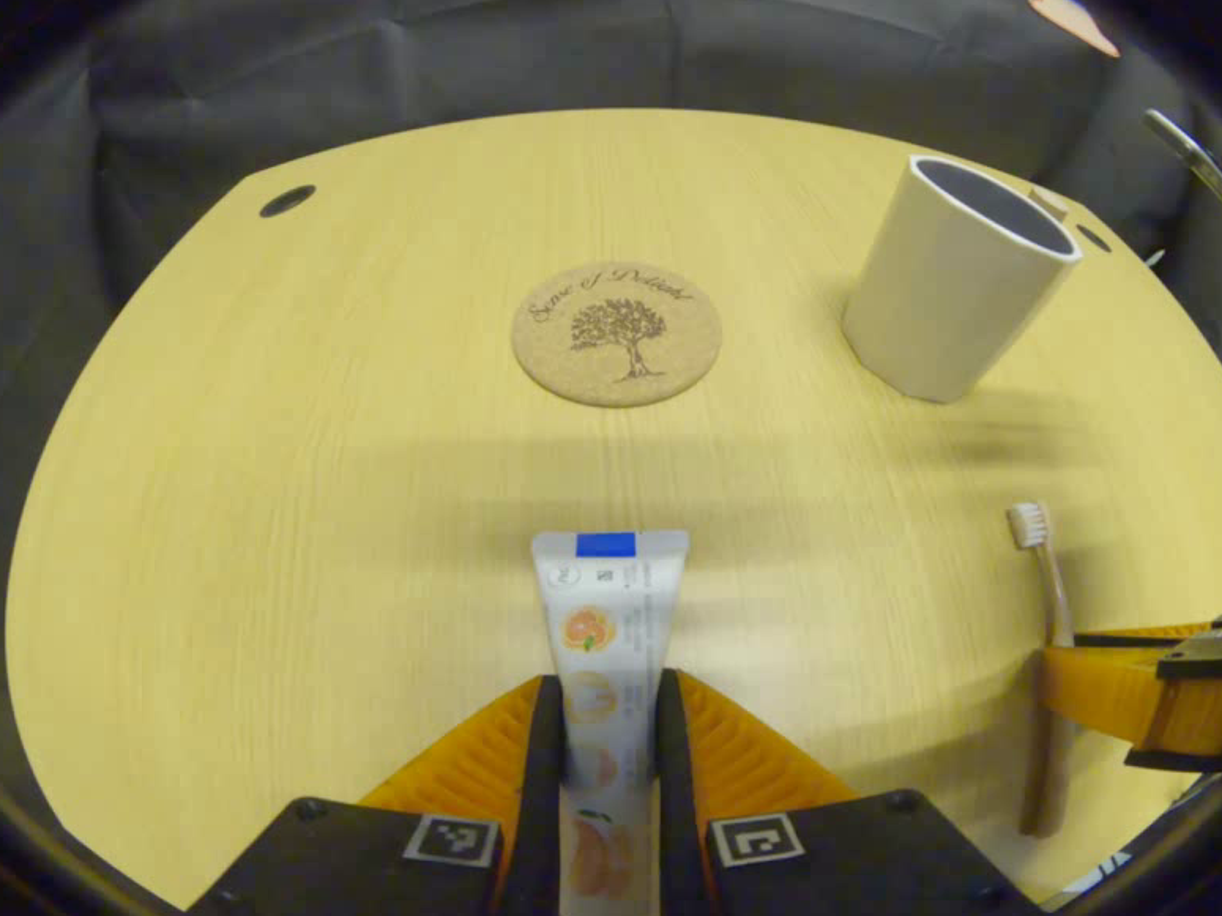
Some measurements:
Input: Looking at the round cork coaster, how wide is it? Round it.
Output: ~5 inches
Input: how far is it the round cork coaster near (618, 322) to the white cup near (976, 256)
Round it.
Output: ~8 inches
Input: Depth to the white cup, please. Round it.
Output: ~6 inches
